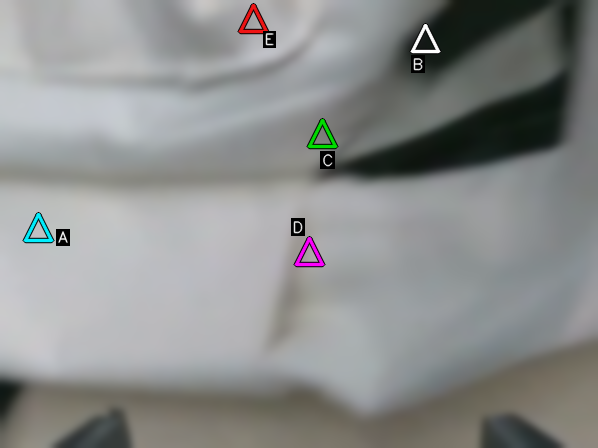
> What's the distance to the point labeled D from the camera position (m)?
Approximately 0.225 meters
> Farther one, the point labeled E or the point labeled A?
The point labeled A
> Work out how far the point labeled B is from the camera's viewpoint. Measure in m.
Approximately 0.203 meters
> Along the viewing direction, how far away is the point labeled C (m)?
Approximately 0.216 meters
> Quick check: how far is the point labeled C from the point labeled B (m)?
Approximately 0.032 meters
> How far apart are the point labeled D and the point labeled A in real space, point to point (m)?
Approximately 0.077 meters
